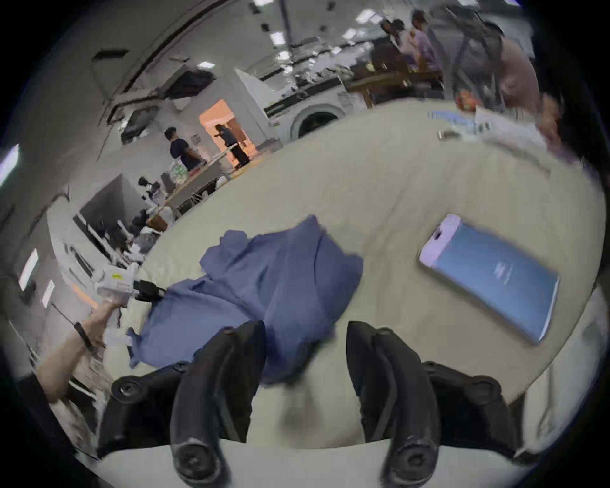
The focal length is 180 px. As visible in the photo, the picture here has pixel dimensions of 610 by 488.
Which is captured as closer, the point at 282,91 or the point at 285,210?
the point at 285,210

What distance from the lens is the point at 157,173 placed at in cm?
371.5

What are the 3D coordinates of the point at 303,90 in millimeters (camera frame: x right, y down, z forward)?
(-12, -1016, 905)

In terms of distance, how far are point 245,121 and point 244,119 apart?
0.06m

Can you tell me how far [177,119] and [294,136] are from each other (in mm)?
5684

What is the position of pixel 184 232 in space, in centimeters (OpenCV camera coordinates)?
(-56.2, -5.6, 71.8)

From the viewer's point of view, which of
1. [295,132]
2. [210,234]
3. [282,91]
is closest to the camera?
[210,234]

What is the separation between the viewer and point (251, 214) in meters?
0.39

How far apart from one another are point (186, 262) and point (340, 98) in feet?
4.23

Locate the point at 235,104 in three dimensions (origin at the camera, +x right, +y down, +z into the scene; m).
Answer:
(-2.155, -4.376, 4.245)

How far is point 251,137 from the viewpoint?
200.45 inches

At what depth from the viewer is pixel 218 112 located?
14.255ft

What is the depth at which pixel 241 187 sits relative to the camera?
0.62 m

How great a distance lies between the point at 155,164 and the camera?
365.9cm

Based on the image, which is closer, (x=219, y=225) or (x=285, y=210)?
(x=285, y=210)

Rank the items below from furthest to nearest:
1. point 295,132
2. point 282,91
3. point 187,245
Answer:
1. point 295,132
2. point 282,91
3. point 187,245

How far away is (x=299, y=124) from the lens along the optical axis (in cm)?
108.7

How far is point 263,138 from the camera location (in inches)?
204.04

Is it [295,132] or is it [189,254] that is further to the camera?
[295,132]

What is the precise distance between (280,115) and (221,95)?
17.482 ft

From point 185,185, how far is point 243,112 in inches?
203.04

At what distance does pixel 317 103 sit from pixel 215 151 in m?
5.67

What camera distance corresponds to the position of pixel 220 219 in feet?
1.62
